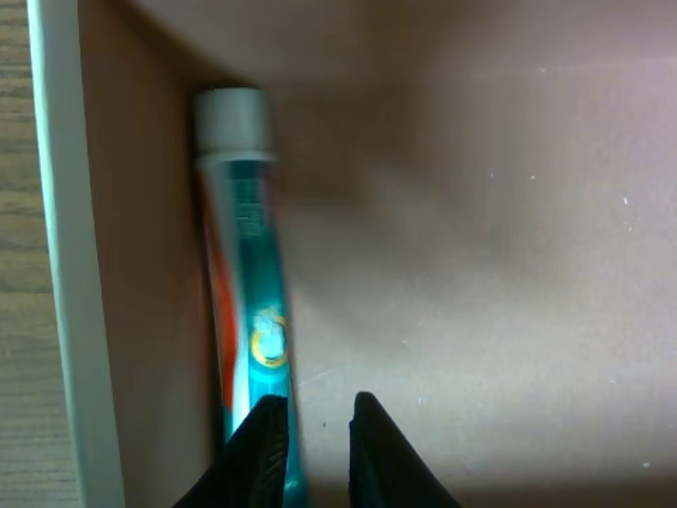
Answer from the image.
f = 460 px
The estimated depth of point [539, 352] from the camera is 165mm.
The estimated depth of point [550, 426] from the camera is 167mm.
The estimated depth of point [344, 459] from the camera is 163mm.
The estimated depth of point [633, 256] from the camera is 165mm.
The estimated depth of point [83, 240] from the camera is 70mm.
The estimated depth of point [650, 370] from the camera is 167mm.
